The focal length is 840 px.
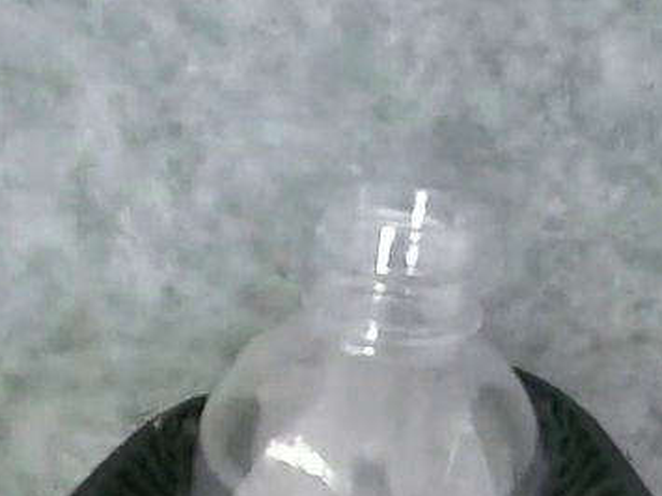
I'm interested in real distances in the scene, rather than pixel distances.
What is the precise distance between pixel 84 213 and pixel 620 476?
0.08 meters

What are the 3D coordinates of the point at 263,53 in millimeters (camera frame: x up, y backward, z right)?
(26, -113, -9)

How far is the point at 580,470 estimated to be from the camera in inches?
4.11

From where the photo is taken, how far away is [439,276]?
0.12 metres

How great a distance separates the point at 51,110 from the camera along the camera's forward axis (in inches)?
4.53

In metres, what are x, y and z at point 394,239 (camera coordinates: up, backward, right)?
(0.001, -0.116, 0.009)

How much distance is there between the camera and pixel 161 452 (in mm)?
107

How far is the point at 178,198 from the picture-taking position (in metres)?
0.12

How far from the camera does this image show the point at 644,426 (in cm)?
12.9

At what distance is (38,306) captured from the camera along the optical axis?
0.12m

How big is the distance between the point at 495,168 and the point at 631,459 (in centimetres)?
5.3

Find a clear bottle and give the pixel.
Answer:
(373, 368)

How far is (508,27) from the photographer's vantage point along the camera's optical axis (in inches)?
4.45

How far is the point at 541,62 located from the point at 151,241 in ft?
0.19

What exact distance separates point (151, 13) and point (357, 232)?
39mm
